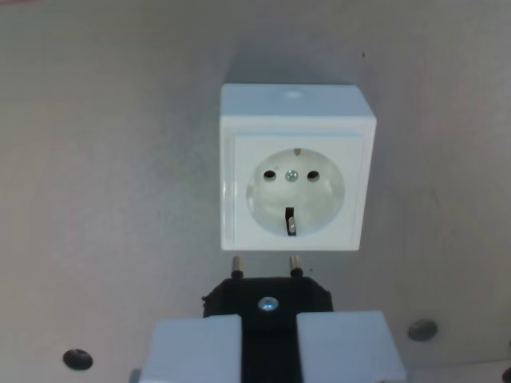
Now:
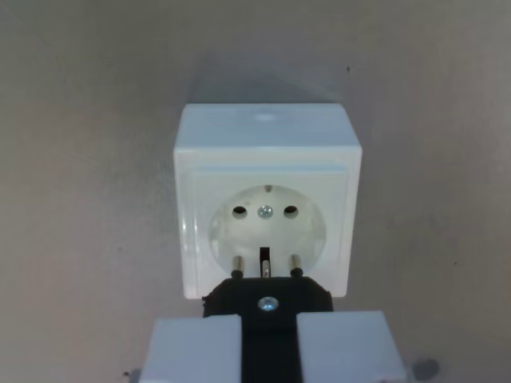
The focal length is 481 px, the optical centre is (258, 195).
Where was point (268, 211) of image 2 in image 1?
[294, 175]
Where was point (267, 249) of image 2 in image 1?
[292, 209]
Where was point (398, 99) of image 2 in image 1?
[406, 82]
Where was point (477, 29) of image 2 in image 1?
[474, 23]
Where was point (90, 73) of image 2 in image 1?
[142, 57]
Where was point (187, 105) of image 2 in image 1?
[225, 84]
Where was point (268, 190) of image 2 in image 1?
[297, 153]
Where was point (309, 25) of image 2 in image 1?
[331, 17]
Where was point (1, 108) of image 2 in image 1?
[64, 86]
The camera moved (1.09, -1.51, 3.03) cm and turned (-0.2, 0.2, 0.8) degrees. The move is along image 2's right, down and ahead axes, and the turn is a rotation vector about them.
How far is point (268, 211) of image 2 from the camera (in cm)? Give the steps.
Match in image 1: (294, 175)
Lens distortion: small
Without the rotation = (294, 175) rotated by (0.2, -0.2, -0.8) degrees = (292, 173)
Parallax in y = 173 - 211 = -38 px
Pixels from centre = 173 - 195 = -22 px
Depth = (focal length * move down - pixels from centre * move ahead) / parallax = (481 * (-1.51) - (-22) * 3.03) / (-38) = (-726.31 - (-66.66)) / (-38) = -659.65 / (-38) = 17.4 cm
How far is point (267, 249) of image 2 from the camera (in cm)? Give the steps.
Match in image 1: (292, 209)
Lens distortion: small
Without the rotation = (292, 209) rotated by (0.2, -0.2, -0.8) degrees = (290, 207)
Parallax in y = 207 - 249 = -42 px
Pixels from centre = 207 - 195 = 12 px
Depth = (focal length * move down - pixels from centre * move ahead) / parallax = (481 * (-1.51) - 12 * 3.03) / (-42) = (-726.31 - 36.36) / (-42) = -762.67 / (-42) = 18.2 cm
